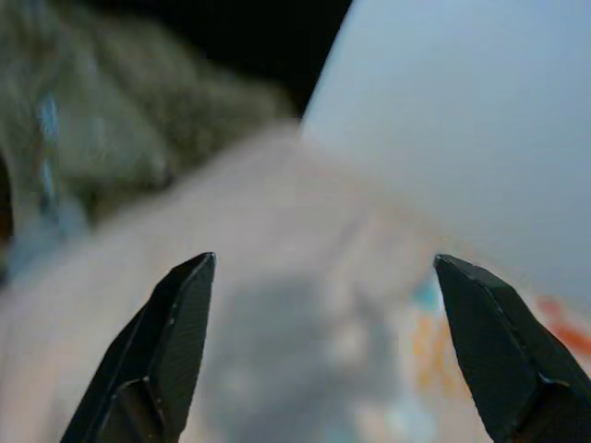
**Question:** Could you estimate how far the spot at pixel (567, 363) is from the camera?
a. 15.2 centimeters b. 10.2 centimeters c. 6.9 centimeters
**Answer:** c.

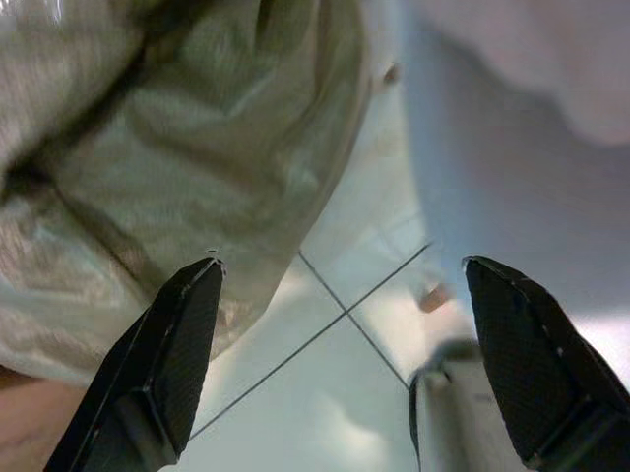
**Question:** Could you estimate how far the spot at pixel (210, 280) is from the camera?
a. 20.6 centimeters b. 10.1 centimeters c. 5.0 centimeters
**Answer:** b.

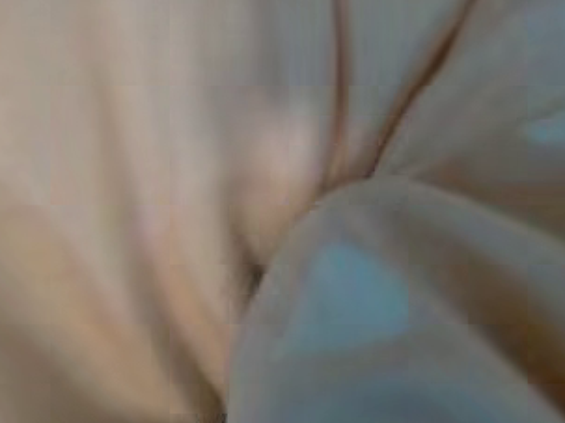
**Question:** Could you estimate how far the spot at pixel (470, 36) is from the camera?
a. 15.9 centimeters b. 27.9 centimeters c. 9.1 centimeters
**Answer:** c.

